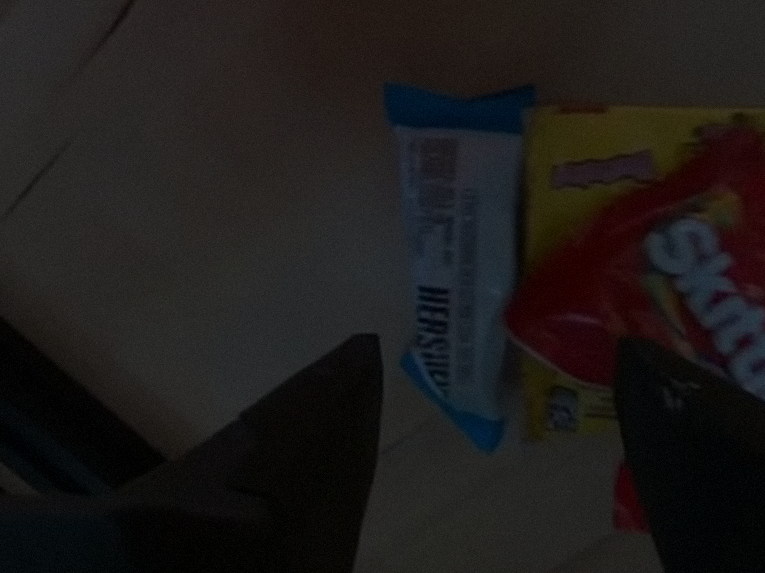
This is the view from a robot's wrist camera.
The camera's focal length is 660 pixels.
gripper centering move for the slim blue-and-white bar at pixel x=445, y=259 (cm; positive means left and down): [1, 0]
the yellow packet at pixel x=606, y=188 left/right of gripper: right
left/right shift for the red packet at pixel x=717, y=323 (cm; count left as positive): -5
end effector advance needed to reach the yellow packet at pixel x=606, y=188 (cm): 5
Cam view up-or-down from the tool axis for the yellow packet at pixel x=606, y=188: up
